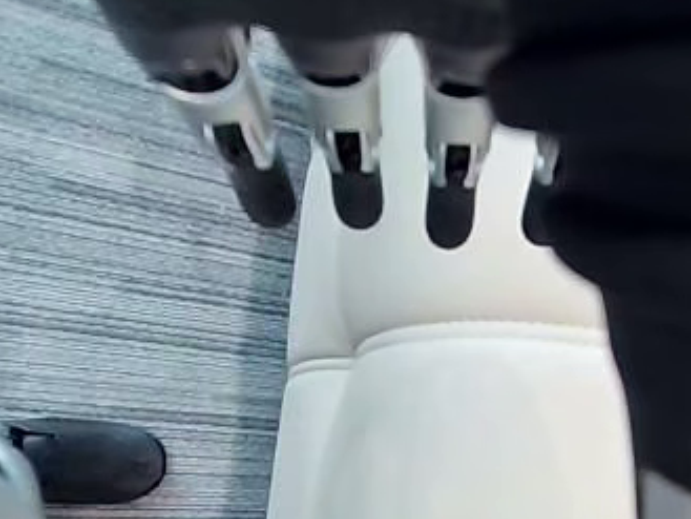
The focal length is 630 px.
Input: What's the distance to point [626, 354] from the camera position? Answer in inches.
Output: Roughly 2.3in from the viewpoint.
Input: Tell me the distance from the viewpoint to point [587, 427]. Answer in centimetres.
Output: Depth: 25.5cm.
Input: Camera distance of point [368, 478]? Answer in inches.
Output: I'd say 12.9in.
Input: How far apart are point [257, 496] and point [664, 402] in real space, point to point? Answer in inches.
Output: Roughly 21.7in.
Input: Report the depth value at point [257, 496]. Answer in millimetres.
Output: The depth is 558mm.
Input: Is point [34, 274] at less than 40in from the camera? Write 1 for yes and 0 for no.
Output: 1
